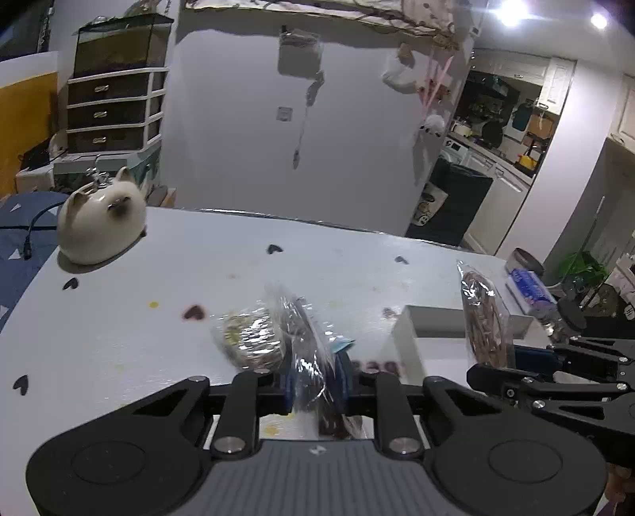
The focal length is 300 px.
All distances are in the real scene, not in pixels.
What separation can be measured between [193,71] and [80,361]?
1.04 m

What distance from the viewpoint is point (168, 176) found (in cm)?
105.5

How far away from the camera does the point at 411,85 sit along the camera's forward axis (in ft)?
2.96

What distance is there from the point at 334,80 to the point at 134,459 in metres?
1.17

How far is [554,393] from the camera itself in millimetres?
107

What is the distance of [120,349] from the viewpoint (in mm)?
295

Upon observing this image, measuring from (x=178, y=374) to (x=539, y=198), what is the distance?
2192 mm

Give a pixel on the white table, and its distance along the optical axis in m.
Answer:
[118, 325], 0.319 m

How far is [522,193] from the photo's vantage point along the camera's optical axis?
1684 mm

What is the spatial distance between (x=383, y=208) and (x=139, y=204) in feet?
3.50

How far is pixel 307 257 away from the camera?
1.697ft

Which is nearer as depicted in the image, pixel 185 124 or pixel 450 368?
pixel 450 368

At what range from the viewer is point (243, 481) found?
47 mm

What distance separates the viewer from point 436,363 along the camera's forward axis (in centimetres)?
39.3

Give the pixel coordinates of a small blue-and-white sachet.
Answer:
(342, 346)

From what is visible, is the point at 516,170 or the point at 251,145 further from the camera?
the point at 516,170

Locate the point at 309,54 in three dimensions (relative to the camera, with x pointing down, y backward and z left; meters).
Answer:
(-0.827, -0.812, 0.025)

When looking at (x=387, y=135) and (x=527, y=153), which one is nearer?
(x=387, y=135)

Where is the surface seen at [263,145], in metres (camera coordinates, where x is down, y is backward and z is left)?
(-0.548, -1.042, 0.203)
